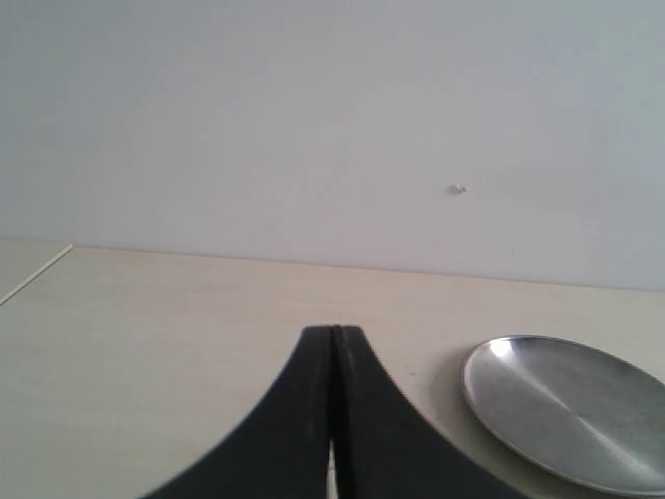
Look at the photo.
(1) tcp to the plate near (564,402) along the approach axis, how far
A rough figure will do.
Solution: ~28 centimeters
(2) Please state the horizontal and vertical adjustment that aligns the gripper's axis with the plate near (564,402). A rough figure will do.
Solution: 21 centimeters right / 24 centimeters down
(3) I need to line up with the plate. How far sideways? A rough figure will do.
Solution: 21 centimeters right
